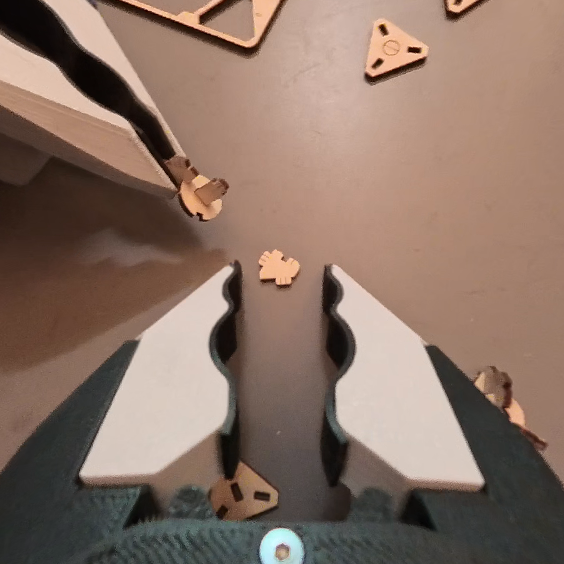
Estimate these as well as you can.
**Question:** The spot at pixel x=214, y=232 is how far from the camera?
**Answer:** About 165 mm from the camera.

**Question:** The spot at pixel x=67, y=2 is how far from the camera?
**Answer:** About 127 mm from the camera.

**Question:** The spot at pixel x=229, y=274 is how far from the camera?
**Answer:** About 123 mm from the camera.

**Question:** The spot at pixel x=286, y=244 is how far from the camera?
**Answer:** About 161 mm from the camera.

